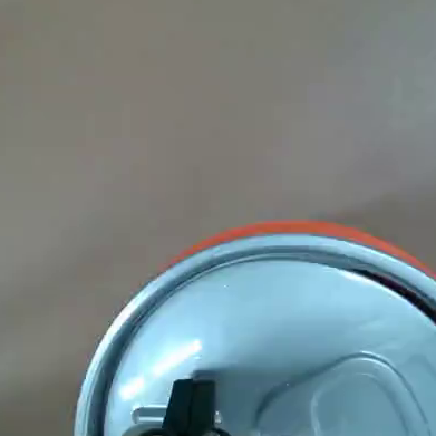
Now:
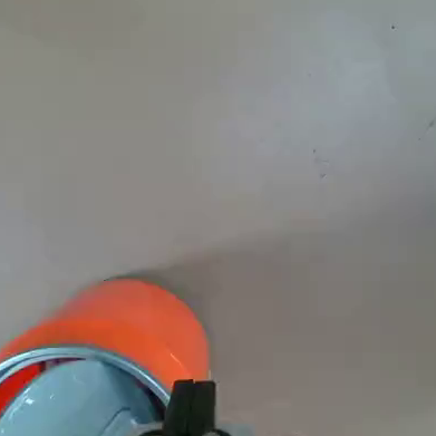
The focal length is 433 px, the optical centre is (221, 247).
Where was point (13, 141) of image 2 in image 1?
[143, 69]
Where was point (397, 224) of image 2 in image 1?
out of view
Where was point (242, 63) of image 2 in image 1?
out of view
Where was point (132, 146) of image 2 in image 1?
[289, 58]
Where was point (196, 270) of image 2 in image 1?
[384, 215]
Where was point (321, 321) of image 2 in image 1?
out of view
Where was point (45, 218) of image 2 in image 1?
[181, 159]
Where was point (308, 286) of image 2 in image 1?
out of view
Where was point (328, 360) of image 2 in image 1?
out of view
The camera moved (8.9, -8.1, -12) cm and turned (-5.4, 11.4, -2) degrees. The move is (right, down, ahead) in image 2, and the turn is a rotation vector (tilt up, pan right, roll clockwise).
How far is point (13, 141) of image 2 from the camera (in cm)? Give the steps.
Same point in image 1: (143, 69)
Lens distortion: small
Without the rotation = (143, 69) rotated by (5.4, -11.4, 2) degrees = (51, 2)
Shift in y = 2 − 141 = -139 px
Pixels from centre = 2 − 247 = -245 px
Depth = (focal length × move down − pixels from centre × move ahead) ÷ shift = (433 × (-8.1) − (-245) × (-12)) ÷ (-139) = (-3507.3 − 2940) ÷ (-139) = -6447.3 ÷ (-139) = 46.4 cm
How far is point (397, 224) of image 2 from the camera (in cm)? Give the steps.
Same point in image 1: out of view, so can't triangulate
Estimated depth ≈ 47.9 cm
